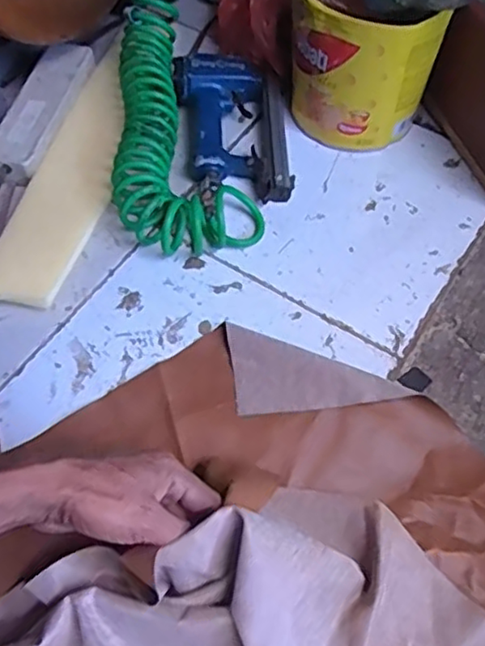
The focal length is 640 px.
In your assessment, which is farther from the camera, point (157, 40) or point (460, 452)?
point (157, 40)

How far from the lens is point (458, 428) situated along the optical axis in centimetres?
57.5

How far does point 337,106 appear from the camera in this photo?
70.0 cm

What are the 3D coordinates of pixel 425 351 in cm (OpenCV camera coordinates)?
(18.0, 2.8, 62.6)

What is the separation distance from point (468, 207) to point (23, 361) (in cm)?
48.5

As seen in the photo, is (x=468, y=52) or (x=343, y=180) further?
(x=343, y=180)

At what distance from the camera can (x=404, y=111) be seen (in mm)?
708

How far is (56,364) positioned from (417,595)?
37.3 centimetres

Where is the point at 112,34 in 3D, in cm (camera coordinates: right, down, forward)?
(-16.9, -37.7, 85.1)

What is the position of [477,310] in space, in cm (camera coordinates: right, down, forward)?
(23.9, -1.2, 64.4)

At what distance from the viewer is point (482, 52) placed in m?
0.630

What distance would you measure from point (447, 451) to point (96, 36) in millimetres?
676

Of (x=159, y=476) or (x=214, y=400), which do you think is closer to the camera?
(x=159, y=476)

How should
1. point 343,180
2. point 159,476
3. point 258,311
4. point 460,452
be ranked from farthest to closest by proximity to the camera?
point 343,180 > point 258,311 > point 460,452 > point 159,476

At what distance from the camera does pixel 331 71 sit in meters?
0.672

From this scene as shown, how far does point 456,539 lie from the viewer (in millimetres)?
523

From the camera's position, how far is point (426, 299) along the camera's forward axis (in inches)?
25.13

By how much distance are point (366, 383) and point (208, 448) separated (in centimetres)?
15.3

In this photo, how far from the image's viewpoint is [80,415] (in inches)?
23.05

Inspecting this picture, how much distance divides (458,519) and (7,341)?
1.446ft

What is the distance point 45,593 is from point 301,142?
20.79 inches

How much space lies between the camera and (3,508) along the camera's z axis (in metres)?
0.381

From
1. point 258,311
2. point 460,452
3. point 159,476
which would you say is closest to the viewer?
point 159,476
